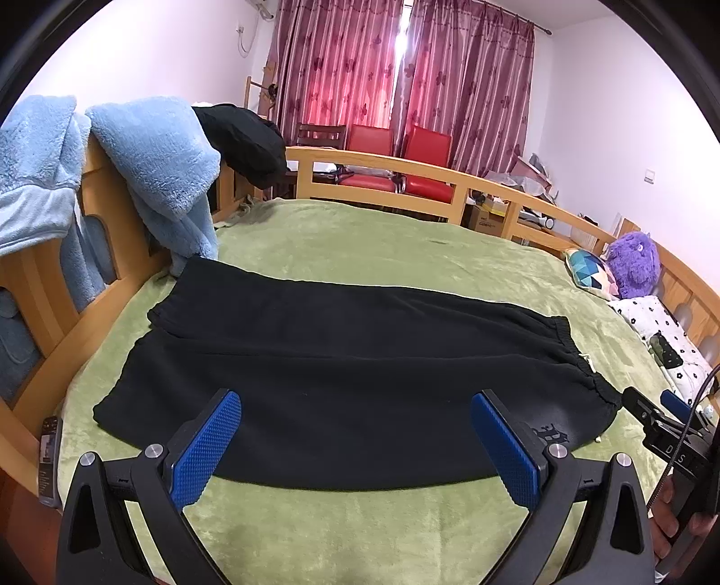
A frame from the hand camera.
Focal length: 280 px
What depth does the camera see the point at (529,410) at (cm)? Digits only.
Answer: 37
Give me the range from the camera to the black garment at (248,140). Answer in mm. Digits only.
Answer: 627
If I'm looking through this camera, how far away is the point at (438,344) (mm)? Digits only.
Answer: 493
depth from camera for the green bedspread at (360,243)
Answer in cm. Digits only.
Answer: 84
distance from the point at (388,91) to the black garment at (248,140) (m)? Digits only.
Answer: 1.86
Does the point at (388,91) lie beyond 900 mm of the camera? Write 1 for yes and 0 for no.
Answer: 1
